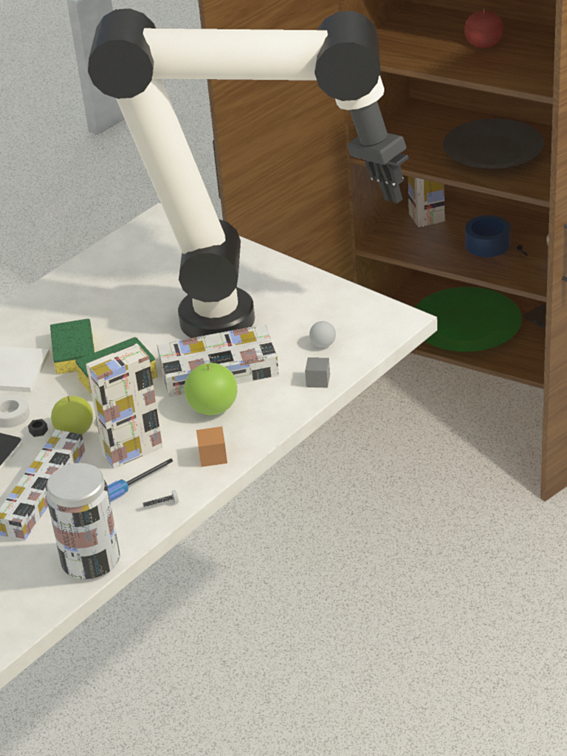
line length the surface at (68, 408) to the surface at (63, 706) (m):
0.9
distance camera to the bolt near (162, 499) (m):
2.3
the cube near (211, 447) depth (from camera) (m):
2.4
